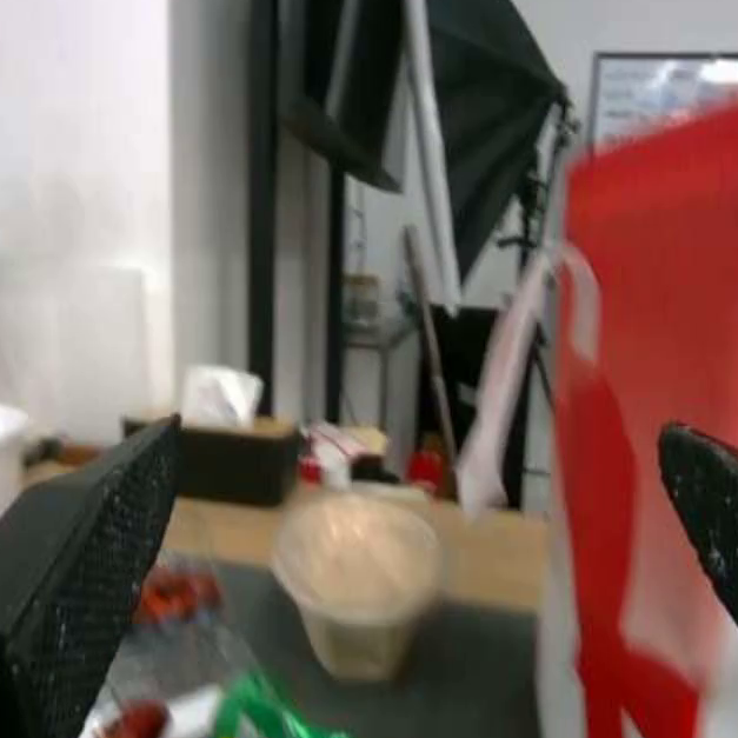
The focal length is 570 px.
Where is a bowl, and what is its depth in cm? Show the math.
Position in the image: (357, 558)
Endpoints: (312, 647), (390, 504)
Size in pixels = sqrt((390 - 312)^2 + (647 - 504)^2) = 163 px
Actual size ≈ 15.7 cm
Distance = focal length * actual size / size in pixels = 570 * 15.7 / 163 = 54.9 cm
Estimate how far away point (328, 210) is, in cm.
142.4
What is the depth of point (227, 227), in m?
1.018
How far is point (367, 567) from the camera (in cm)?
56.8
